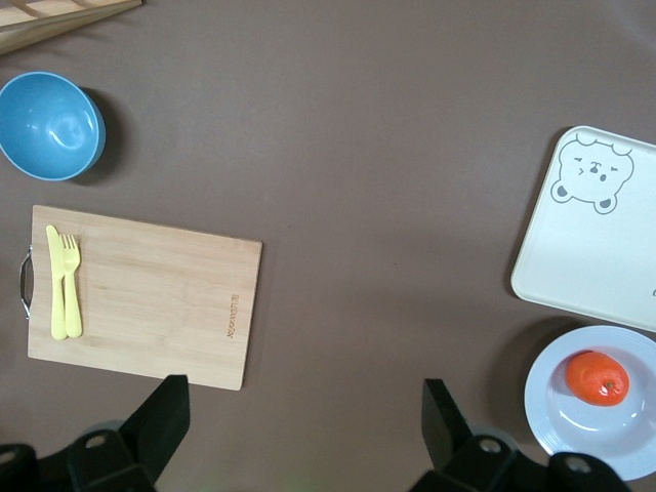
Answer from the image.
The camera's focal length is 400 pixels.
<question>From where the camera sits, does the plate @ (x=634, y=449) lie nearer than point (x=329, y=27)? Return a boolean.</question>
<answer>false</answer>
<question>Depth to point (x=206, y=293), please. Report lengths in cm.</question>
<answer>59.4 centimetres</answer>
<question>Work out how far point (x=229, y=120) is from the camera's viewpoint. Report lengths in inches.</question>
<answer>22.1 inches</answer>
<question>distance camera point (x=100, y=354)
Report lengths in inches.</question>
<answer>24.0 inches</answer>
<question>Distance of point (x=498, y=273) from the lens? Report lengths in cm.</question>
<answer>61.0 centimetres</answer>
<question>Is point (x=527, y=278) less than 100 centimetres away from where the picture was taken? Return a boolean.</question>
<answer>true</answer>
